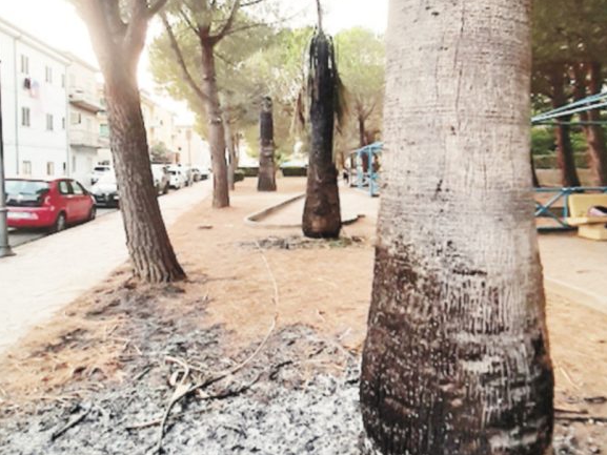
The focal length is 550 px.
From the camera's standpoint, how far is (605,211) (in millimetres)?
10048

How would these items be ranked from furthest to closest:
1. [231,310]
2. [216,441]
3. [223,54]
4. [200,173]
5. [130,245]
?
[200,173], [223,54], [130,245], [231,310], [216,441]

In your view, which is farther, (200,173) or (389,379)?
(200,173)

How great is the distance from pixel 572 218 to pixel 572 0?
5.50 metres

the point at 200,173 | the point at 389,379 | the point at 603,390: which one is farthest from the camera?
the point at 200,173

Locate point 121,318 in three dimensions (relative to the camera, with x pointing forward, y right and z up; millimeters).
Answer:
(5164, -1692, -852)

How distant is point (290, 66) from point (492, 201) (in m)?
31.7

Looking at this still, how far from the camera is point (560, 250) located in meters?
8.75

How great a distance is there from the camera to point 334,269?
24.5 ft

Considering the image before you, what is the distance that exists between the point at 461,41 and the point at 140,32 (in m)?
5.01

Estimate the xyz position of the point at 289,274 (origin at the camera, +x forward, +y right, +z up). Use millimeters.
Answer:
(7129, -174, -612)

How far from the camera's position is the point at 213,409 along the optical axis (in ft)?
10.7

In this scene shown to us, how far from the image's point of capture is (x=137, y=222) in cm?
625

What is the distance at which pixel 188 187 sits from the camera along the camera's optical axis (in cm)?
3727

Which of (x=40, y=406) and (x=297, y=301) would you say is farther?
(x=297, y=301)

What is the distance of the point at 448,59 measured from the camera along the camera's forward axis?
2059 millimetres

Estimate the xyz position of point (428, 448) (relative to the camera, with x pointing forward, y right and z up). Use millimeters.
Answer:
(2039, 466, -822)

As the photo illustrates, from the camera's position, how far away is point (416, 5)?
2119 millimetres

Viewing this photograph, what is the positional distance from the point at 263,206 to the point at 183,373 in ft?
47.3

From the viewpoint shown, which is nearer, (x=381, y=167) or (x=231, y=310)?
(x=381, y=167)

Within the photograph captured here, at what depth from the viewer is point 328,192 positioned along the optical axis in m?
9.69

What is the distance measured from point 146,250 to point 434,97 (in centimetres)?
490

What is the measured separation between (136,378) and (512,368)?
2602 millimetres
